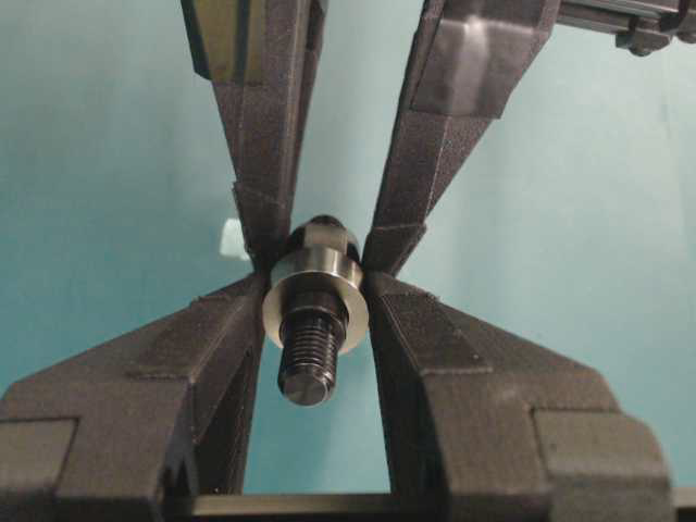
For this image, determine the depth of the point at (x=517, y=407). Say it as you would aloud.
Seven centimetres.
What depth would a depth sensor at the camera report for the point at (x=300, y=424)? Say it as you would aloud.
Sixteen centimetres.
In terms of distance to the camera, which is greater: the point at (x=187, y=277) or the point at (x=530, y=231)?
The point at (x=530, y=231).
